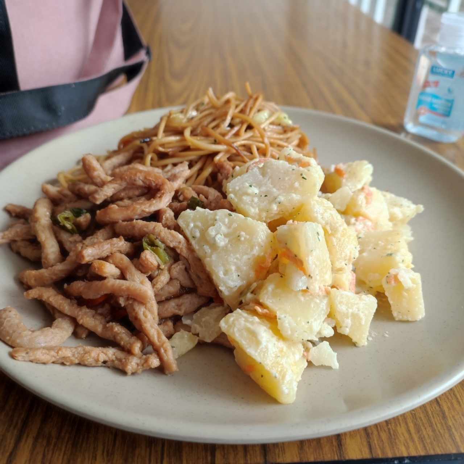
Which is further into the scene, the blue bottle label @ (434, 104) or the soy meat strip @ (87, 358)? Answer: The blue bottle label
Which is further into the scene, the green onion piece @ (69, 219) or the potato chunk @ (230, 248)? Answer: The green onion piece
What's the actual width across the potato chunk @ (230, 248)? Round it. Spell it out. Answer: Four centimetres
